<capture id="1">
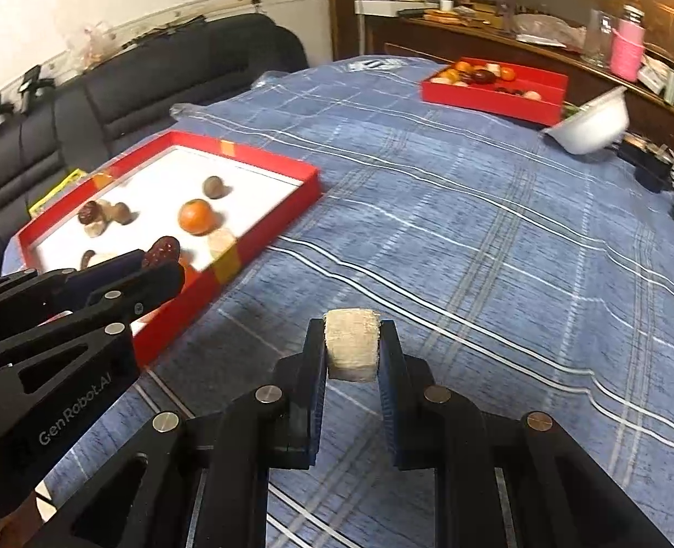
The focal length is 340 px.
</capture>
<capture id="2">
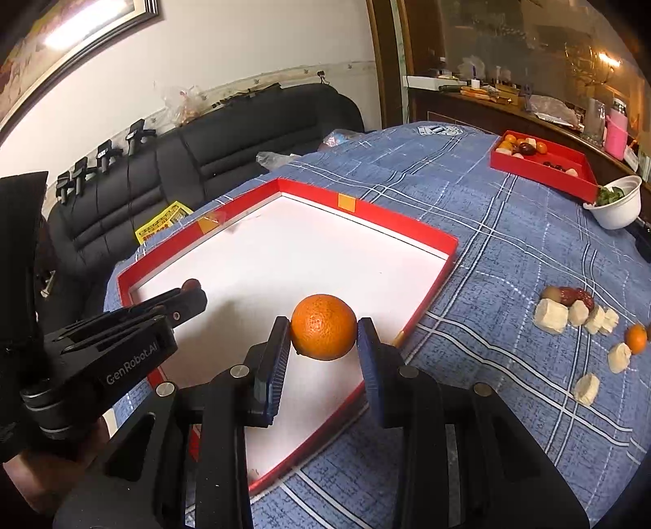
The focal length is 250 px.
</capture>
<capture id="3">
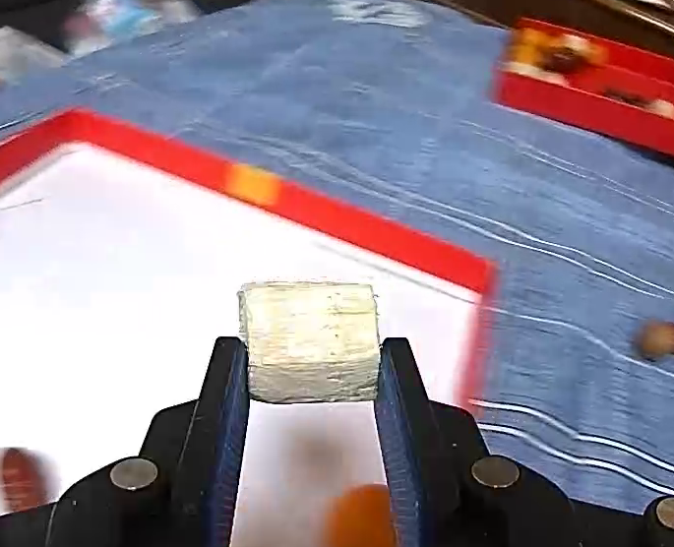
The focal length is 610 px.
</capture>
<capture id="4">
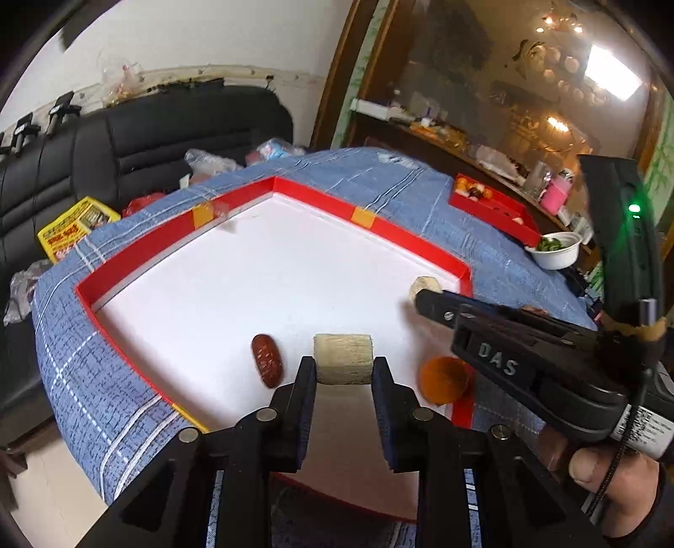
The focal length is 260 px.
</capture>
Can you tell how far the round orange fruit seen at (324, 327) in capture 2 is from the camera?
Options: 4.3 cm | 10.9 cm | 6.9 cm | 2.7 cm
10.9 cm
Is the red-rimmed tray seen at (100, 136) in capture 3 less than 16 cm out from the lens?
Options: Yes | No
No
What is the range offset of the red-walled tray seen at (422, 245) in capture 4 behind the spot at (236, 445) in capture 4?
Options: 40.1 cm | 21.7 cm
21.7 cm
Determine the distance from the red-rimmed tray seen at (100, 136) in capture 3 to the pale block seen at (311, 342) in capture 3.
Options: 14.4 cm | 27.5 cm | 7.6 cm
27.5 cm
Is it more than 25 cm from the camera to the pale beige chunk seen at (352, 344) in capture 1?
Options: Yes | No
No
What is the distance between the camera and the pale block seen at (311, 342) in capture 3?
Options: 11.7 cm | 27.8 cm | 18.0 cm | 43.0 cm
11.7 cm
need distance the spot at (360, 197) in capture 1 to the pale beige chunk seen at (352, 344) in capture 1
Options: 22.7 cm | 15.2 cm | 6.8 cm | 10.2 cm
22.7 cm
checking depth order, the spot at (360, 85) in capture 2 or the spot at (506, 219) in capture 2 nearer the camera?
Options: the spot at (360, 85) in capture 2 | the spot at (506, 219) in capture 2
the spot at (506, 219) in capture 2
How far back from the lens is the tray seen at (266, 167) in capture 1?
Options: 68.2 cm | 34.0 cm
34.0 cm
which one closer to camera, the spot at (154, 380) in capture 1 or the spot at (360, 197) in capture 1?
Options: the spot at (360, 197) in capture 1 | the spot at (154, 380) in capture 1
the spot at (154, 380) in capture 1
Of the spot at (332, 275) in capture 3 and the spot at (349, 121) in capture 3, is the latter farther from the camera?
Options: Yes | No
Yes
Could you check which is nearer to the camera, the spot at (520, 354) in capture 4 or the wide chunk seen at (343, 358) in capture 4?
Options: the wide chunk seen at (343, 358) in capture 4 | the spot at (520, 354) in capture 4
the spot at (520, 354) in capture 4
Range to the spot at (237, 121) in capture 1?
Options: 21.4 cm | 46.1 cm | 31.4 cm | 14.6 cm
46.1 cm
